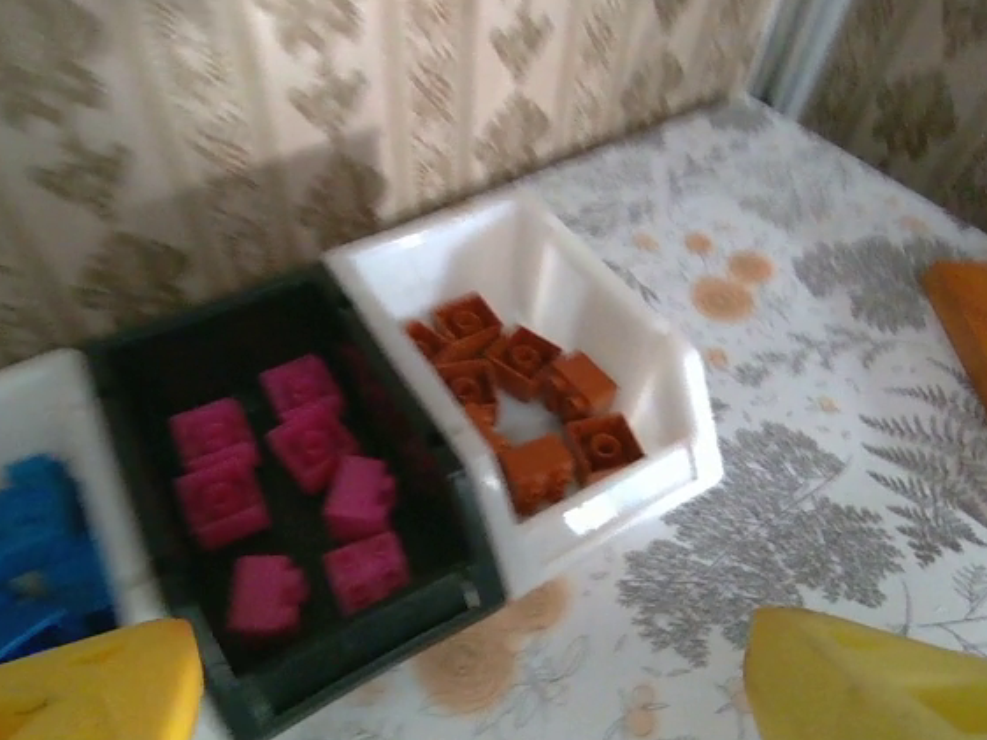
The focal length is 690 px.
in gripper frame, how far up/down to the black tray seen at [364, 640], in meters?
It's 0.125 m down in the gripper's frame.
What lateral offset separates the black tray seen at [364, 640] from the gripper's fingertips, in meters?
Estimate: 0.038 m left.
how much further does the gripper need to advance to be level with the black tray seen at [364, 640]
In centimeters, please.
Roughly 12.5 cm.
